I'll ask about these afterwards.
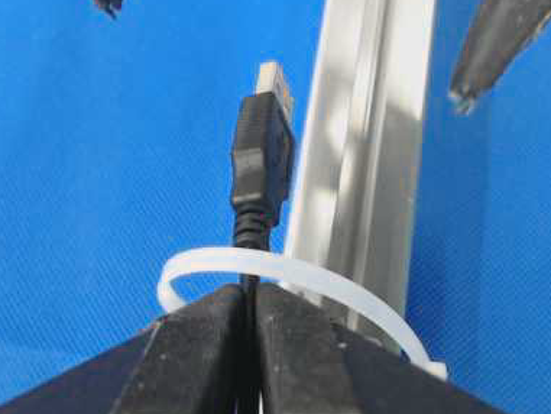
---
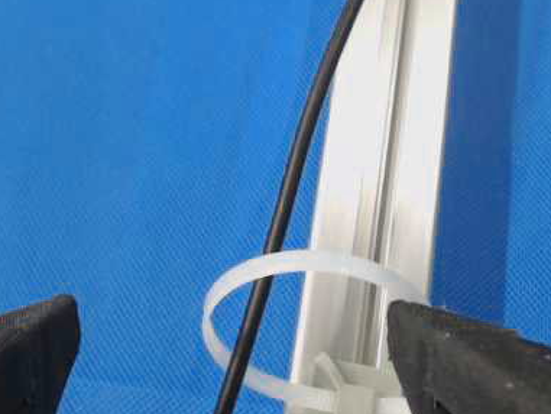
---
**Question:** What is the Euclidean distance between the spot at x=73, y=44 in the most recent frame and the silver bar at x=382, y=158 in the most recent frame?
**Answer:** 10.6 centimeters

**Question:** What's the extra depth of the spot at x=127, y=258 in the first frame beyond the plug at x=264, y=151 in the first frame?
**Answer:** 8.0 centimeters

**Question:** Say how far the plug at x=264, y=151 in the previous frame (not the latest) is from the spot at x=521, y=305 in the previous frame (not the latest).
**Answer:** 10.6 centimeters

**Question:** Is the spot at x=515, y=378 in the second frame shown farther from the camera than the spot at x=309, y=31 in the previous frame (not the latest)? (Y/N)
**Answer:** N

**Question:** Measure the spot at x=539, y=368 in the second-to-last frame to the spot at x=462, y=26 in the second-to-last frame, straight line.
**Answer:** 10.6 centimeters

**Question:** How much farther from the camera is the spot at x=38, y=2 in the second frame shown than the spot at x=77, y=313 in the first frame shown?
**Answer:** 4.5 centimeters

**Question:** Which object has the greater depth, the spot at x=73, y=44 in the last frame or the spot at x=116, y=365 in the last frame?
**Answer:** The spot at x=73, y=44 in the last frame

